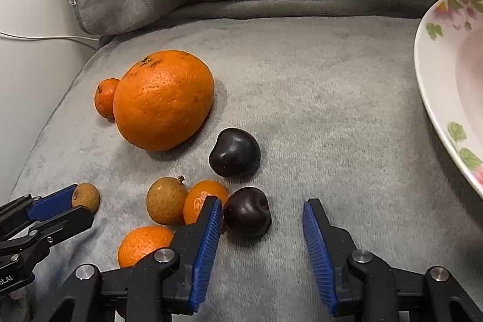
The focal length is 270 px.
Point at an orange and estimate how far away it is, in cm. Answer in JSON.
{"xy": [164, 97], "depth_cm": 15.0}
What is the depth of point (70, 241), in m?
0.17
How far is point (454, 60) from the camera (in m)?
0.12
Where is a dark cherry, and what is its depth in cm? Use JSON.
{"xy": [236, 154], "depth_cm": 13.8}
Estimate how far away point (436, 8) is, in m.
0.12
